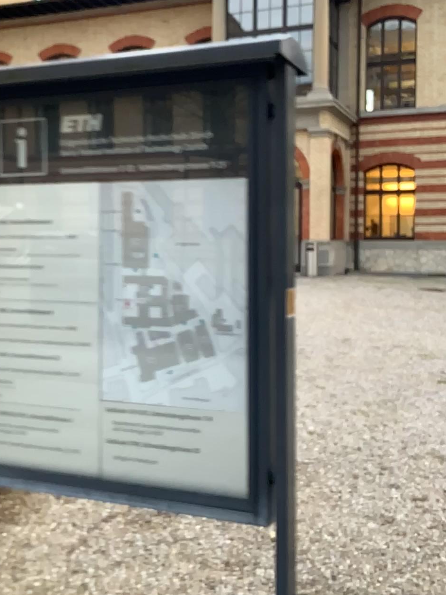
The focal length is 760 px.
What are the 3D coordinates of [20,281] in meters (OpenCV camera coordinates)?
(-0.57, -0.04, 2.13)

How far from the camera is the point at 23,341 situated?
2.14 m

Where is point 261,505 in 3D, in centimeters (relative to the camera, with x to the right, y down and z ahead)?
(9, 51, 191)

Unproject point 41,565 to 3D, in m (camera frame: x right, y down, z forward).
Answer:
(-0.81, 1.19, 3.45)

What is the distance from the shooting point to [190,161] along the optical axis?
75.7 inches

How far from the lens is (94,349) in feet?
6.75

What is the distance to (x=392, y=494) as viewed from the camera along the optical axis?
14.6 ft

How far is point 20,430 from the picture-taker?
2.16m

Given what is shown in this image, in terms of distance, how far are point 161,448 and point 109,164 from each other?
758 millimetres

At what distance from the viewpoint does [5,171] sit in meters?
2.13

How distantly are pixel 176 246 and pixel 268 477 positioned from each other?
62 centimetres

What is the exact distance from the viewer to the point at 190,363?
6.41ft

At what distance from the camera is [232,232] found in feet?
6.20

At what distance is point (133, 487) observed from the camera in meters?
2.01

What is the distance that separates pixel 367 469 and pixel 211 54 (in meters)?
3.60
